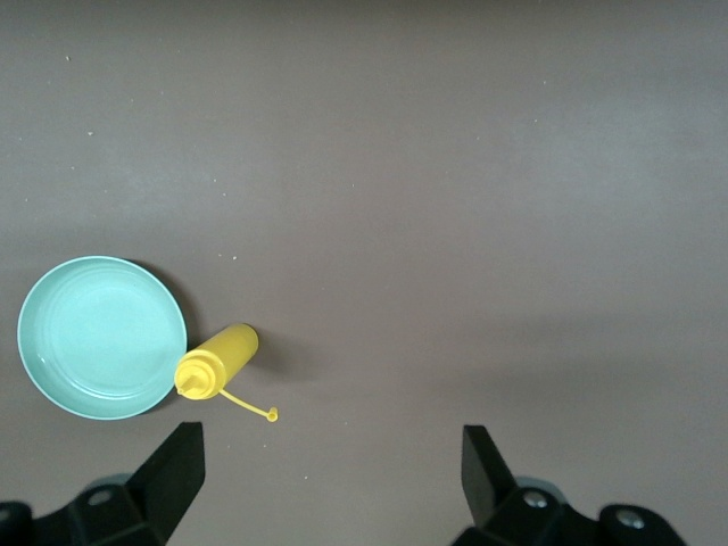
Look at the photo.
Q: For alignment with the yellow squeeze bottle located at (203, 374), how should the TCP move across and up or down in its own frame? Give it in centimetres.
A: left 13.4 cm, then down 5.7 cm
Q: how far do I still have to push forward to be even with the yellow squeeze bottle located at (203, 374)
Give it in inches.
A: 8.9 in
